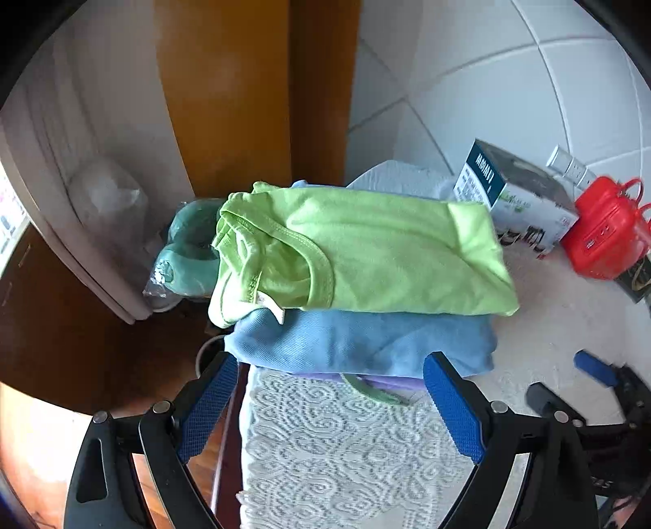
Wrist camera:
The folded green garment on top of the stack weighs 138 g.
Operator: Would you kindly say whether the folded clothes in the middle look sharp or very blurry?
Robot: They look reasonably sharp.
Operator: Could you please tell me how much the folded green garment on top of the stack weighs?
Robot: The folded green garment weighs 138 g.
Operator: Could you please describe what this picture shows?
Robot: A stack of folded clothes, with a light green one on top of a blue one, sits on a surface with a white lacy cover, near a printed box and a red item with a handle, with black and blue grippers in the foreground.
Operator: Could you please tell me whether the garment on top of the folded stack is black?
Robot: No, it isn't.
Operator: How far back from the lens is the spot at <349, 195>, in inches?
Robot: 8.9 inches
